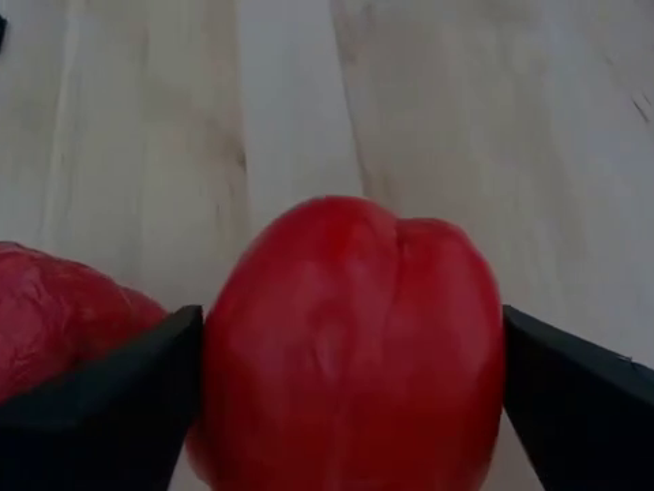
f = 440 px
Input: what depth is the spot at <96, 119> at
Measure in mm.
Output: 196 millimetres
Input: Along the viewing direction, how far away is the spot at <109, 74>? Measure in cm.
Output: 20.5 centimetres
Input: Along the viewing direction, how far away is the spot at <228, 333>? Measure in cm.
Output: 8.8 centimetres
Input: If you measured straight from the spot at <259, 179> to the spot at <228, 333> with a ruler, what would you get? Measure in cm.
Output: 9.7 centimetres
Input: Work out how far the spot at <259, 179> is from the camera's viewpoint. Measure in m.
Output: 0.174 metres
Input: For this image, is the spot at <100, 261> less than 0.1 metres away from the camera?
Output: no
